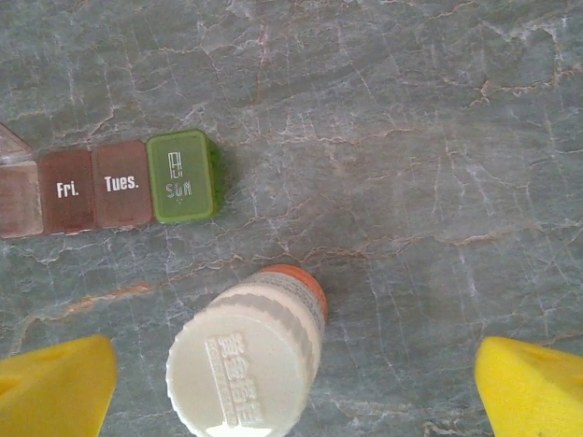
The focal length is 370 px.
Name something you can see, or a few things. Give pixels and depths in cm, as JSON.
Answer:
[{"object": "white bottle", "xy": [248, 365], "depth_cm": 9.9}]

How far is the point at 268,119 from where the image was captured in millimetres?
182

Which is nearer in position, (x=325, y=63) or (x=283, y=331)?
(x=283, y=331)

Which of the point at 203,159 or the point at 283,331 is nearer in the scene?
the point at 283,331

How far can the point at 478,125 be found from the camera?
0.551 ft

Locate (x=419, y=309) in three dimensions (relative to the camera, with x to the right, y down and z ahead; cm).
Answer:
(6.0, 4.3, 17.2)

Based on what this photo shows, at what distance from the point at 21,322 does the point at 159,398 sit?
0.295 ft

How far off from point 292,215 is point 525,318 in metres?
0.12

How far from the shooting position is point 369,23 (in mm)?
175

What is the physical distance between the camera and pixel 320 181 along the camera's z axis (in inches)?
7.03

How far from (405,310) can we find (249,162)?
0.344ft

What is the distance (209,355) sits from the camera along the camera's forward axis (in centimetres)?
10.0

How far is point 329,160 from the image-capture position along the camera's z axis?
17.8cm

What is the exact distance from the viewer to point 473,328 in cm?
16.8

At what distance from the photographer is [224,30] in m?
0.18

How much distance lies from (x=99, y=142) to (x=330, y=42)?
13.1 centimetres

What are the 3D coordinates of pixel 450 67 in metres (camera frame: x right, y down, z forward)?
(0.075, -0.071, 0.170)
